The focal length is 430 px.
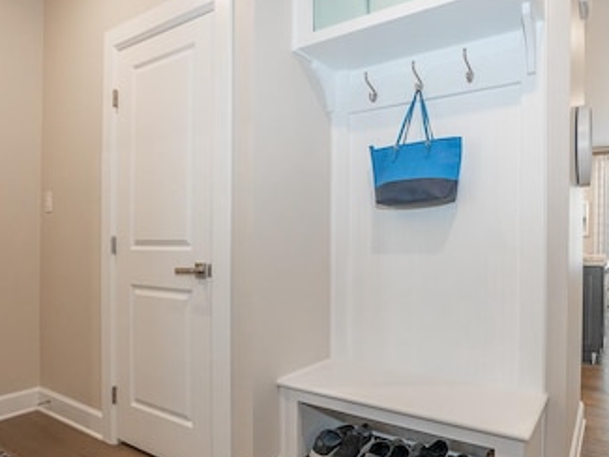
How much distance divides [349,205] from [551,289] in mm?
966

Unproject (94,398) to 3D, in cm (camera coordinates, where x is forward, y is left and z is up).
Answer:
(248, 106, -92)

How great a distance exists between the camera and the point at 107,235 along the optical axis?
2408 mm

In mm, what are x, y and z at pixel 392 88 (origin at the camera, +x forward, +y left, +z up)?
(1893, -419, 617)

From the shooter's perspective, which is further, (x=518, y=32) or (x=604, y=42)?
(x=604, y=42)

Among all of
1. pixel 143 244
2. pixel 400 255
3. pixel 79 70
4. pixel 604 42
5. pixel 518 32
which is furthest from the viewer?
pixel 604 42

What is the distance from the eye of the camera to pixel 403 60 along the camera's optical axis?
6.13 feet

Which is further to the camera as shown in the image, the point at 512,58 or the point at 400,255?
the point at 400,255

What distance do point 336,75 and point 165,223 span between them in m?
1.05

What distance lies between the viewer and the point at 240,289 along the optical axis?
1.76 metres

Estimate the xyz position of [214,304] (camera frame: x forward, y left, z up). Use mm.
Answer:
(1842, 337, -320)

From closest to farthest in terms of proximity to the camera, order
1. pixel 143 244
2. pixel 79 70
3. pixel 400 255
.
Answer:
pixel 400 255 → pixel 143 244 → pixel 79 70

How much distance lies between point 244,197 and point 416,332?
0.92 m

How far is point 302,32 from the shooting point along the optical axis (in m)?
1.89

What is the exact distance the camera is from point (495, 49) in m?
1.60

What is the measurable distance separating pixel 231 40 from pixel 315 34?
34cm

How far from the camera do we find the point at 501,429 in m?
1.19

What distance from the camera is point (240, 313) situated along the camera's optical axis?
175 cm

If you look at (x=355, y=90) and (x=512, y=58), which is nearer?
(x=512, y=58)

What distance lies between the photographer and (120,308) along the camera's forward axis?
233 centimetres

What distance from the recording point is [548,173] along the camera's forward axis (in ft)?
4.74

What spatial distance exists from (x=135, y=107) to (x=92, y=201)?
0.60m

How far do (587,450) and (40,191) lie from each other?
3.43 metres
